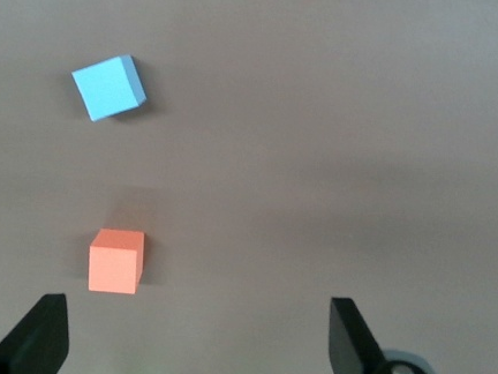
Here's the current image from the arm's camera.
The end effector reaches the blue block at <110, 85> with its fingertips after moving 5 inches to the left, 3 inches up and 14 inches forward.
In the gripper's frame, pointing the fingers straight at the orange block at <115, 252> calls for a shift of 5 inches to the left and 5 inches down.
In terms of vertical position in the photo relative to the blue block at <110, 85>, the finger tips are further down.
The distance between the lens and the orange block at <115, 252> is 23 inches.
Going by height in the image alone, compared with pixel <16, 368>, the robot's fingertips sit higher.
